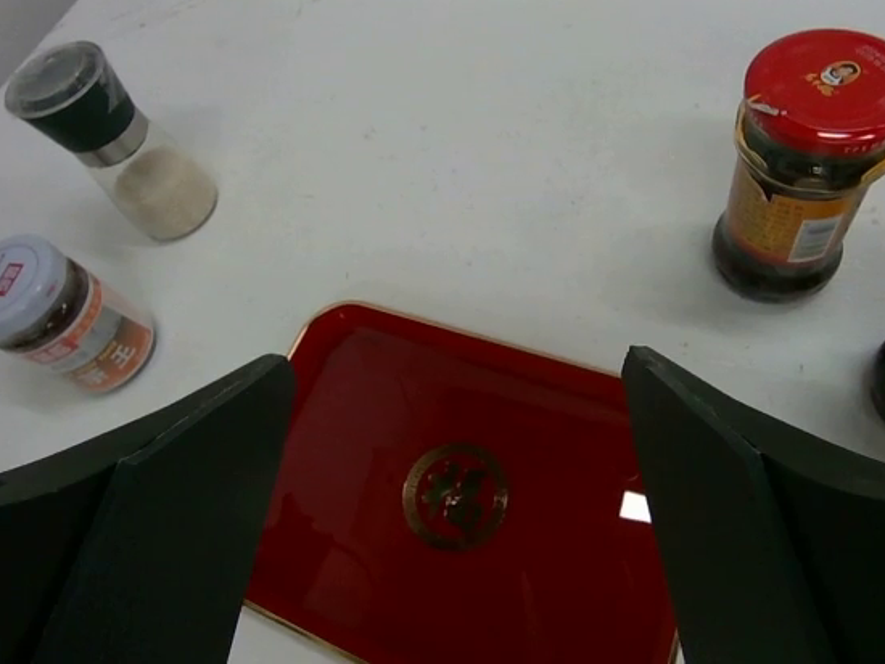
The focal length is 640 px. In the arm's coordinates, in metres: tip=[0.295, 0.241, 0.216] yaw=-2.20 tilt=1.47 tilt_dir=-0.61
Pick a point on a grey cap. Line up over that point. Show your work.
Grey cap: at (5, 283)
Where the gripper would land: (551, 542)
Gap right in the picture: about -0.273 m
Gap up in the picture: about 0.124 m
Picture right, in the arm's axes = (cos(yaw), sin(yaw)) = (cos(-2.20), sin(-2.20)) = (-0.589, -0.808)
Picture up, in the arm's axes = (-sin(yaw), cos(yaw)) = (0.808, -0.589)
Move = gap right * picture right + gap up * picture up = -0.273 * (-0.589, -0.808) + 0.124 * (0.808, -0.589) = (0.261, 0.148) m
Goal = tip + move = (0.295, 0.241) + (0.261, 0.148) = (0.556, 0.389) m
Length of the move = sqrt(0.261^2 + 0.148^2) = 0.300 m
Lined up before the move (within 0.02 m)? 0.300 >= 0.02, so no
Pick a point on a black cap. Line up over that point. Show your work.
Black cap: at (111, 142)
Where the gripper would land: (551, 542)
Gap right in the picture: about -0.244 m
Gap up in the picture: about 0.225 m
Picture right, in the arm's axes = (cos(yaw), sin(yaw)) = (cos(-2.20), sin(-2.20)) = (-0.589, -0.808)
Picture up, in the arm's axes = (-sin(yaw), cos(yaw)) = (0.808, -0.589)
Move = gap right * picture right + gap up * picture up = -0.244 * (-0.589, -0.808) + 0.225 * (0.808, -0.589) = (0.326, 0.065) m
Goal = tip + move = (0.295, 0.241) + (0.326, 0.065) = (0.621, 0.306) m
Length of the move = sqrt(0.326^2 + 0.065^2) = 0.332 m
Lined up before the move (within 0.02 m)? 0.332 >= 0.02, so no
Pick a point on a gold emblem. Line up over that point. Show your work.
Gold emblem: at (456, 497)
Where the gripper would land: (551, 542)
Gap right in the picture: about -0.048 m
Gap up in the picture: about 0.025 m
Picture right, in the arm's axes = (cos(yaw), sin(yaw)) = (cos(-2.20), sin(-2.20)) = (-0.589, -0.808)
Picture up, in the arm's axes = (-sin(yaw), cos(yaw)) = (0.808, -0.589)
Move = gap right * picture right + gap up * picture up = -0.048 * (-0.589, -0.808) + 0.025 * (0.808, -0.589) = (0.048, 0.024) m
Goal = tip + move = (0.295, 0.241) + (0.048, 0.024) = (0.343, 0.265) m
Length of the move = sqrt(0.048^2 + 0.024^2) = 0.054 m
Lined up before the move (within 0.02 m)? 0.054 >= 0.02, so no
